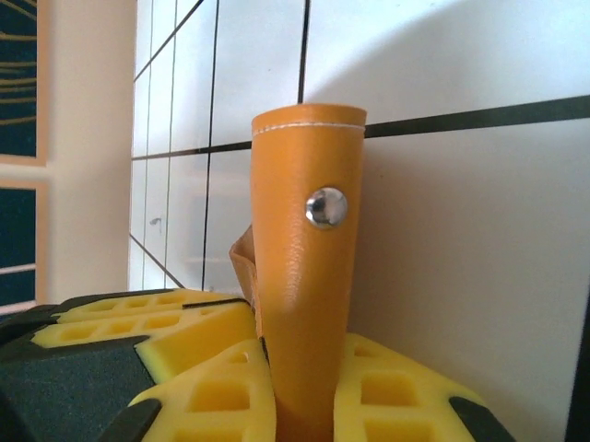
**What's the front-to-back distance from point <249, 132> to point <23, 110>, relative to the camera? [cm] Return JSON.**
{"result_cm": 29.7}

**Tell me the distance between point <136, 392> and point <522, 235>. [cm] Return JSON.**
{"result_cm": 9.7}

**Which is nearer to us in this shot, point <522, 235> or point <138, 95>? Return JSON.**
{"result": "point <522, 235>"}

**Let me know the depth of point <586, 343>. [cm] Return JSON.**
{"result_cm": 6.3}

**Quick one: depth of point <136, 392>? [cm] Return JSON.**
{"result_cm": 9.2}

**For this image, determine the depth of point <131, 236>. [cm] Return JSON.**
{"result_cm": 48.4}

